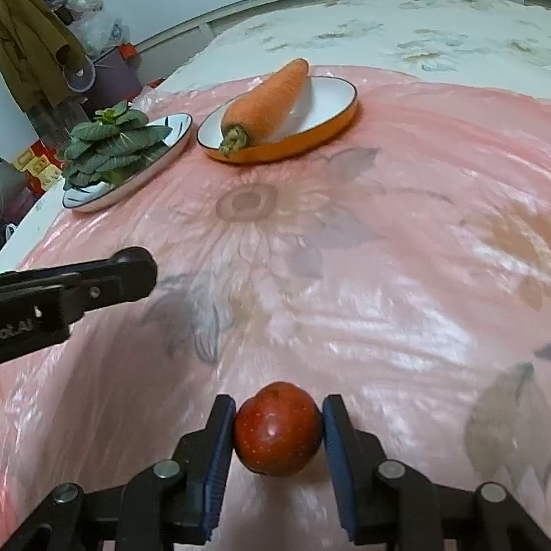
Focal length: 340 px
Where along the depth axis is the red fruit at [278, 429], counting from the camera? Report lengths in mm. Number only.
100

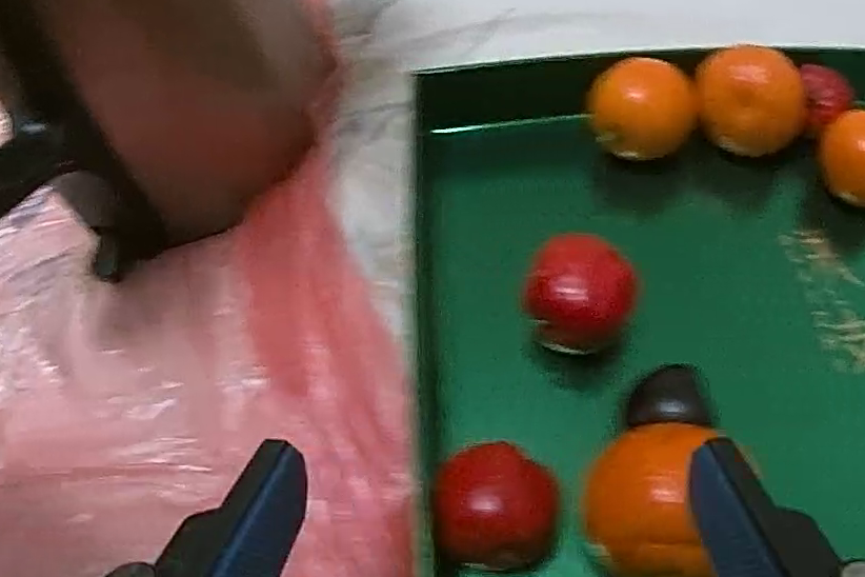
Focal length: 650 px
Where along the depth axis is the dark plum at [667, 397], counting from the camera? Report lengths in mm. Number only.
172

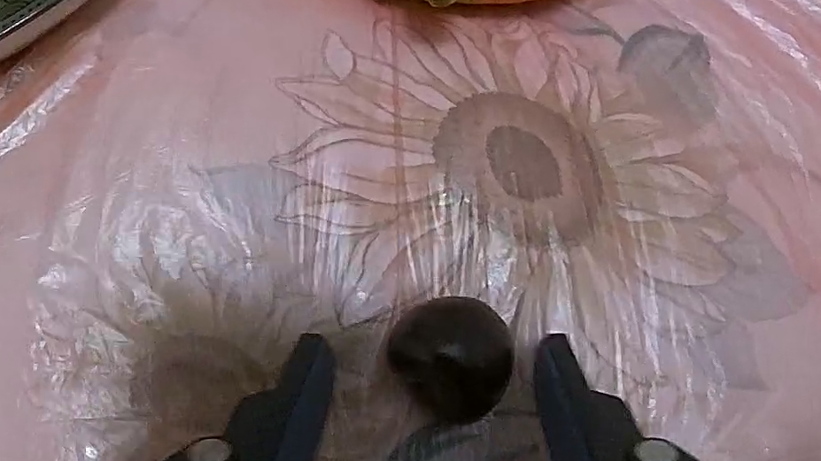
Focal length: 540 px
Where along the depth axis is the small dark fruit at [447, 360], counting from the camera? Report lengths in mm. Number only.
107

